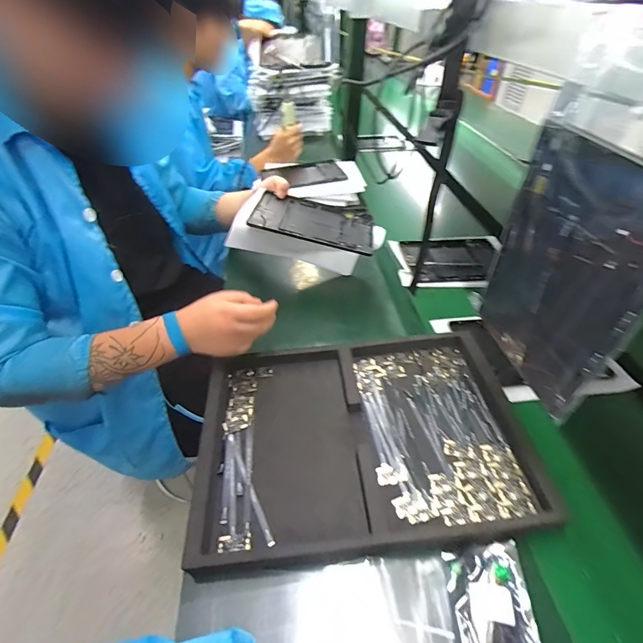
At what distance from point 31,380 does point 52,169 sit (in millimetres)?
292

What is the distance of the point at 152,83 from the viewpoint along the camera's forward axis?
77.6cm

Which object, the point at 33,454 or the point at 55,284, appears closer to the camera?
the point at 55,284

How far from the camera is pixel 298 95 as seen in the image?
1.28m

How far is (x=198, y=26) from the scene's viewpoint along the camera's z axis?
0.89 meters

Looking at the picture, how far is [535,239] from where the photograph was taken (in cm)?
33.2

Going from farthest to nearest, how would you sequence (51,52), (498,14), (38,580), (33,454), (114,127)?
1. (33,454)
2. (38,580)
3. (114,127)
4. (51,52)
5. (498,14)

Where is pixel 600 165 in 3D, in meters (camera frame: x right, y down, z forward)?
(0.201, -0.112, 0.254)

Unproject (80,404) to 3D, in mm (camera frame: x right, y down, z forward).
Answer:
(-428, 148, 626)

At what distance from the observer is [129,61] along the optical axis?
2.357ft

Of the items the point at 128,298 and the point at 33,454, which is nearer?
the point at 128,298

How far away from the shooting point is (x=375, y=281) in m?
0.77

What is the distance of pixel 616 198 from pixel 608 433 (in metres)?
0.56

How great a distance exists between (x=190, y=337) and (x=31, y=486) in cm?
102.4

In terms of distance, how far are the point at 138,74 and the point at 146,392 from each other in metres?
0.66

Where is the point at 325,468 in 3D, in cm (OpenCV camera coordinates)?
(0.5, 19.2, 46.0)

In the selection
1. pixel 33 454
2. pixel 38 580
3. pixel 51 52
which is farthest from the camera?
pixel 33 454

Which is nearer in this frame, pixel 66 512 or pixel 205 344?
pixel 205 344

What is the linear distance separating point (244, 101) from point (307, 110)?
55.3cm

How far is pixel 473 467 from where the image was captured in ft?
1.49

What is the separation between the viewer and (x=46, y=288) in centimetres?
54.4

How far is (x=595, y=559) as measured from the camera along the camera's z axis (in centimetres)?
39.3

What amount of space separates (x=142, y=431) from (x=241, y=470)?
34.0 centimetres
